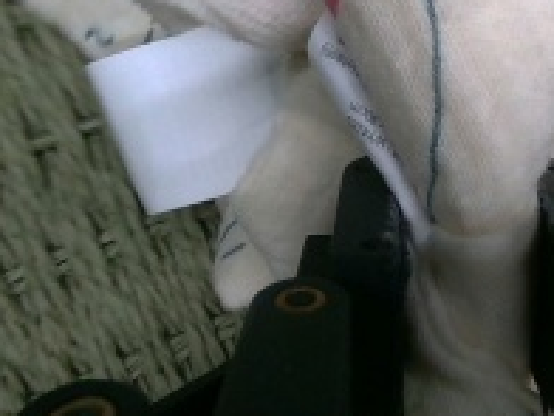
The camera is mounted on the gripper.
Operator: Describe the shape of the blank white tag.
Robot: Flat and roughly rectangular
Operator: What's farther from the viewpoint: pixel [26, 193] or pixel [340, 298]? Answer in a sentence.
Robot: Between pixel [26, 193] and pixel [340, 298], the one lying at greater depth is pixel [26, 193].
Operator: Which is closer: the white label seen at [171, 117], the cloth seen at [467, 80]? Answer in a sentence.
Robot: Looking at the white label seen at [171, 117] and the cloth seen at [467, 80], the camera sits closer to the cloth.
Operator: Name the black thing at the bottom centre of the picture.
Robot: Part of the robot's gripper
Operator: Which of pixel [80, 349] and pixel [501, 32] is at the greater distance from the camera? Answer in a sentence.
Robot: Between pixel [80, 349] and pixel [501, 32], the one lying at greater depth is pixel [80, 349].
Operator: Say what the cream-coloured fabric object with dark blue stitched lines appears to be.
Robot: It appears to be a stuffed cloth toy or doll.
